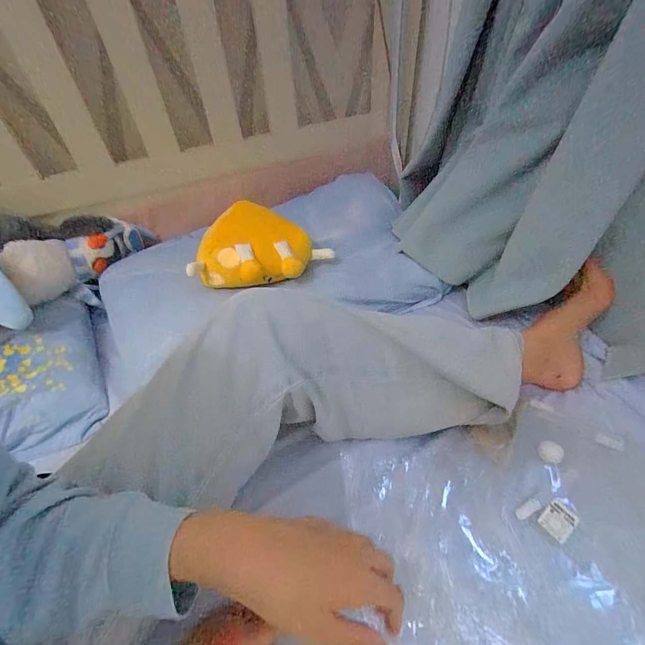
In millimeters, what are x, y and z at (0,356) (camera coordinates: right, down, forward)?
(-506, 53, 528)

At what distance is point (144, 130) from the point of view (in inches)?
25.98

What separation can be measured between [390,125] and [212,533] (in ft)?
2.546

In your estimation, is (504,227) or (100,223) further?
(100,223)

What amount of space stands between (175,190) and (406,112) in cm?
53.2

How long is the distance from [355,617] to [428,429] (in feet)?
0.766

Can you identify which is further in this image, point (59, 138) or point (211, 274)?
point (59, 138)

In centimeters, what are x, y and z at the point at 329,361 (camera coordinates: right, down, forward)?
(0.8, 4.5, 39.1)

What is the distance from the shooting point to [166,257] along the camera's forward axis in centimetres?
66.5

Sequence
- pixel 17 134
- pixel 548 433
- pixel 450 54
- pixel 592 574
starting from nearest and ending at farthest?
pixel 592 574, pixel 548 433, pixel 450 54, pixel 17 134

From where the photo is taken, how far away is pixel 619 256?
488 millimetres

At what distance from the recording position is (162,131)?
65.2 centimetres

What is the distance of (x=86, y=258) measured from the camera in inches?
26.08

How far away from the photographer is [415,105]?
0.662 metres

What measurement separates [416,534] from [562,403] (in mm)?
300

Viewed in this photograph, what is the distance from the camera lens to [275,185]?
2.615 ft

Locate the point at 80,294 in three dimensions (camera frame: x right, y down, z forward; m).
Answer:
(-0.477, -0.056, 0.662)

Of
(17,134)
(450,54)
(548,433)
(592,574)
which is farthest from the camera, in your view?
(17,134)

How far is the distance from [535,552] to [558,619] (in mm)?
56

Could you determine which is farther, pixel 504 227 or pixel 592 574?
pixel 504 227

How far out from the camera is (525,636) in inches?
13.03

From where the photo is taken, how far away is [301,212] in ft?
2.787

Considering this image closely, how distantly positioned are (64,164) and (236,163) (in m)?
0.345
